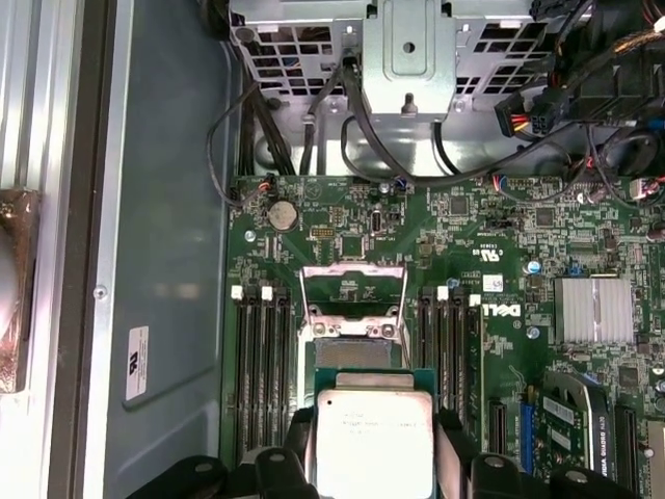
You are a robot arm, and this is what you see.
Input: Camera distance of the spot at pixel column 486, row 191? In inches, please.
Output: ~11.2 in
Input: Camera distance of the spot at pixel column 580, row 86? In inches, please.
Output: ~8.4 in
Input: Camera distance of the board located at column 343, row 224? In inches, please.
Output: ~11.4 in
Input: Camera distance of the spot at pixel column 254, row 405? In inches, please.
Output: ~11.0 in
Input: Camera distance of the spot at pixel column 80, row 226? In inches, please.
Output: ~5.7 in
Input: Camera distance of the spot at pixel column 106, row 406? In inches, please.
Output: ~5.5 in
